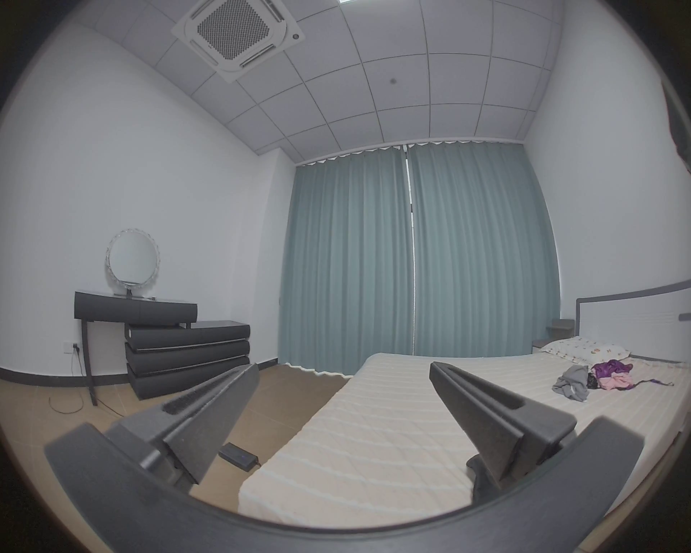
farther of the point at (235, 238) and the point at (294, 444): the point at (235, 238)
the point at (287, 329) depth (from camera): 227 cm
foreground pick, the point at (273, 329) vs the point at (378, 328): the point at (378, 328)
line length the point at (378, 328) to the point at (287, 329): 116 cm
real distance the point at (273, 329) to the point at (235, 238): 125 cm
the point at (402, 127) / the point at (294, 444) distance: 283 cm
